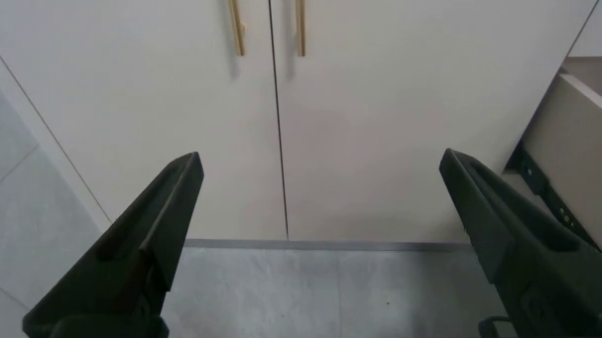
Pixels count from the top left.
Q: distance between the surface at (x=245, y=102) and the cabinet doors at pixel (x=380, y=112) in mm? A rough figure will do. Write numbers in words.
Answer: two hundred seventeen millimetres
Give me the depth of the cabinet doors at pixel (x=380, y=112). In mm, please. A rough figure will do. Write numbers in words.
Answer: five hundred twenty-four millimetres
Let me know the depth of the surface at (x=456, y=325). In mm, please. A rough figure will do. Write numbers in words.
Answer: seven hundred thirty-six millimetres
How far is the surface at (x=592, y=148) from me, looking through this camera in mm? A rough figure will do. Write numbers in words.
Answer: four hundred thirty-eight millimetres
What's the depth of the surface at (x=297, y=287) in this frame in mm? A rough figure will do. Write numbers in words.
Answer: eight hundred nine millimetres
Could you estimate how much farther the surface at (x=11, y=282) is from the camera than the surface at (x=440, y=34) in mm? A rough figure will do. Write numbers in words.
Answer: ninety-nine millimetres
What's the depth to the surface at (x=245, y=102) in mm? A rough figure will do. Write numbers in words.
Answer: five hundred fourteen millimetres
